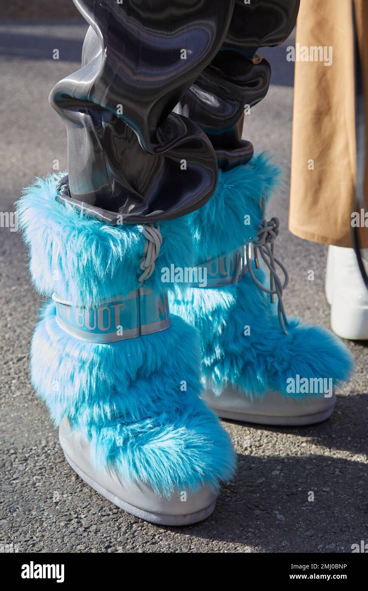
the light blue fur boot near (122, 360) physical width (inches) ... 7.4
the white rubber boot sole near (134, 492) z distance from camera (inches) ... 42.7
